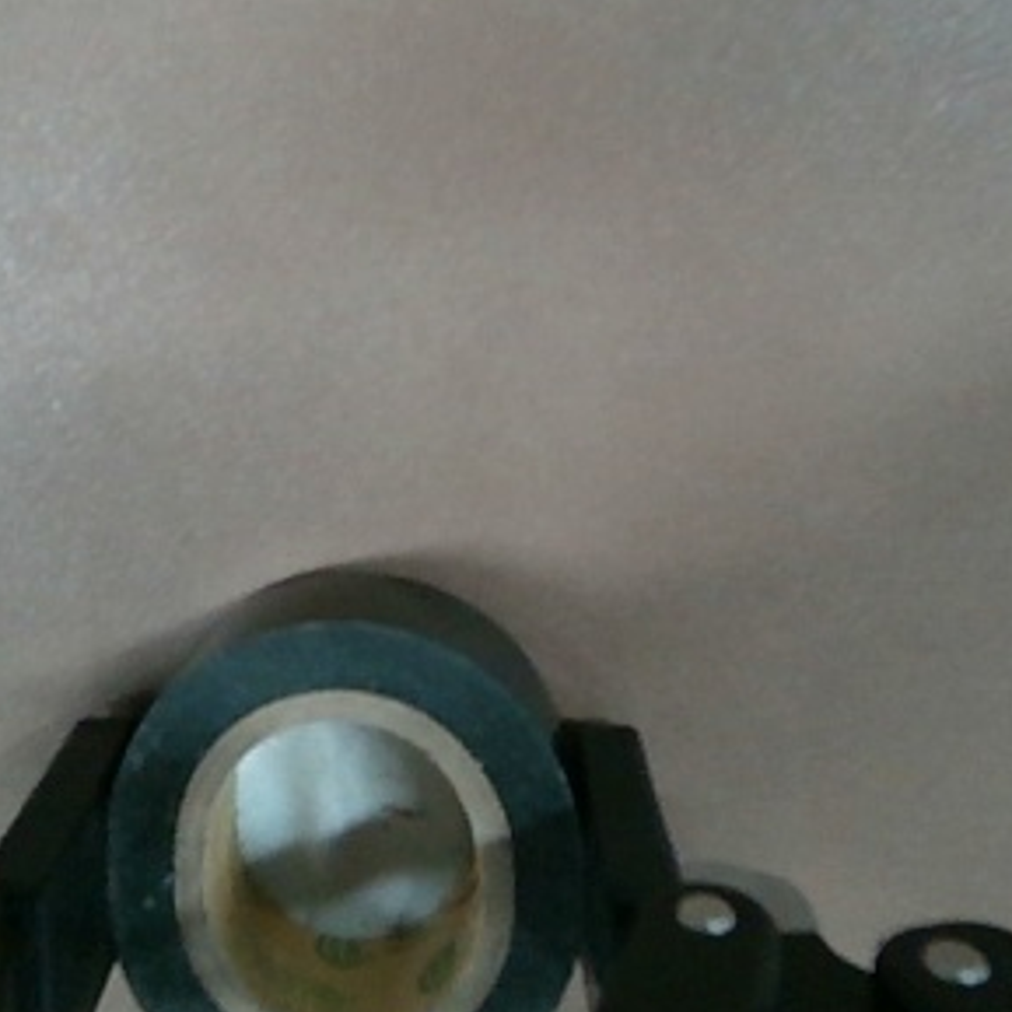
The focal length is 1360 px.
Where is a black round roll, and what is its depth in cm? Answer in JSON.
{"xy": [344, 852], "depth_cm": 15.3}
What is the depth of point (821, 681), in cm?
15.2
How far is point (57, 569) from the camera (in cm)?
15.3
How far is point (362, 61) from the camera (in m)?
0.15
